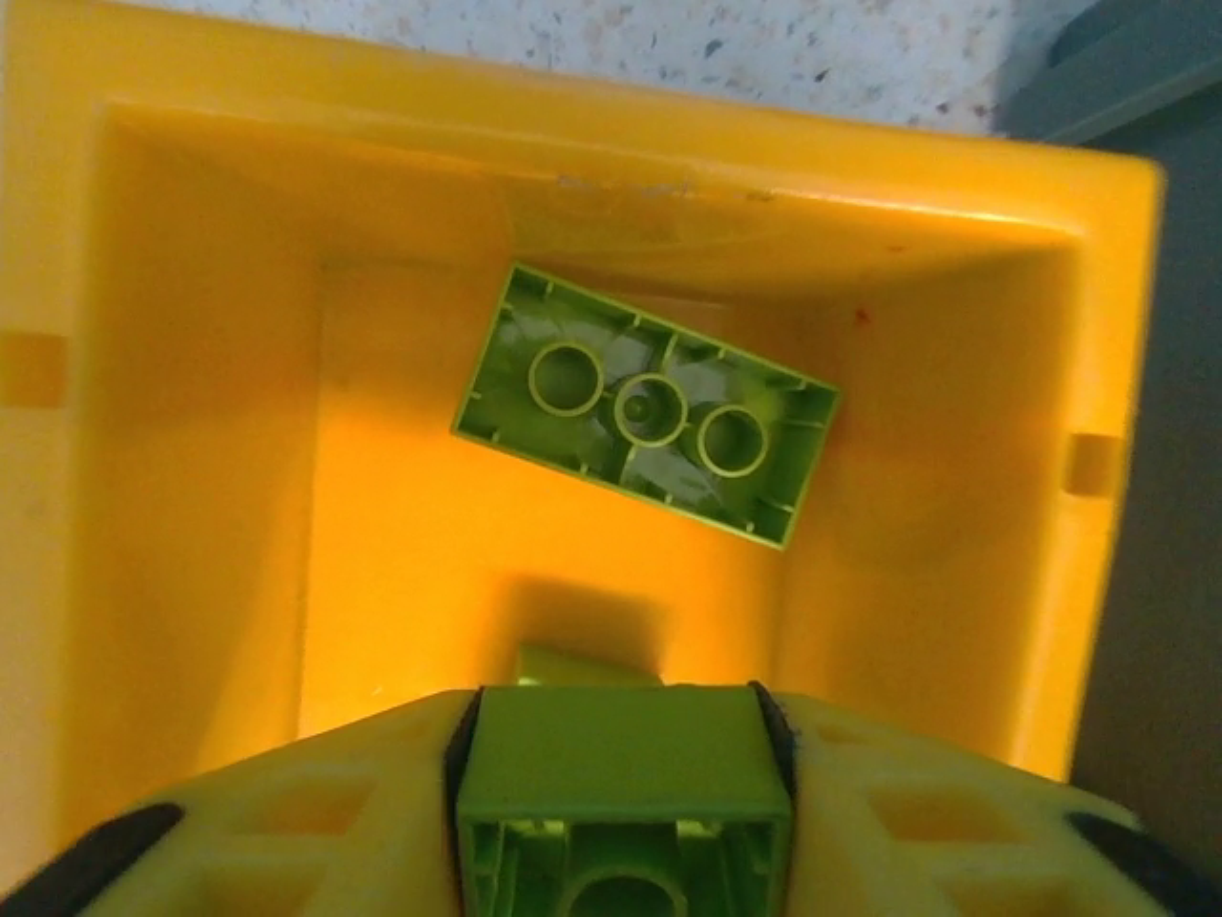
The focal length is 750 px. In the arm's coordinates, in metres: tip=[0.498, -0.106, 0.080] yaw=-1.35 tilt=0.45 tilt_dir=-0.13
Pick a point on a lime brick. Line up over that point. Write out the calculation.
Lime brick: at (619, 751)
Spot straight below the gripper: (621, 730)
Error right in the image ≈ -0.003 m
Error up in the image ≈ 0.005 m, ignoring height (the point only appears below the landing spot because of the viewpoint)
Image right, in the arm's axes = (cos(yaw), sin(yaw)) = (cos(-1.35), sin(-1.35)) = (0.219, -0.976)
Image up, in the arm's axes = (-sin(yaw), cos(yaw)) = (0.976, 0.219)
Move = error right * image right + error up * image up = -0.003 * (0.219, -0.976) + 0.005 * (0.976, 0.219) = (0.004, 0.004) m
New position = tip + move = (0.498, -0.106) + (0.004, 0.004) = (0.502, -0.102) m
Distance to move = sqrt(0.004^2 + 0.004^2) = 0.006 m
Lined up already (within 0.02 m)? 0.006 < 0.02, so yes
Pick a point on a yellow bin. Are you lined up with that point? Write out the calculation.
Yellow bin: at (191, 478)
Spot straight below the gripper: (621, 730)
Error right in the image ≈ -0.052 m
Error up in the image ≈ 0.031 m
Image right, in the arm's axes = (cos(yaw), sin(yaw)) = (cos(-1.35), sin(-1.35)) = (0.219, -0.976)
Image up, in the arm's axes = (-sin(yaw), cos(yaw)) = (0.976, 0.219)
Move = error right * image right + error up * image up = -0.052 * (0.219, -0.976) + 0.031 * (0.976, 0.219) = (0.019, 0.058) m
New position = tip + move = (0.498, -0.106) + (0.019, 0.058) = (0.517, -0.048) m
Distance to move = sqrt(0.019^2 + 0.058^2) = 0.061 m
Lined up (within 0.02 m)? 0.061 >= 0.02, so no
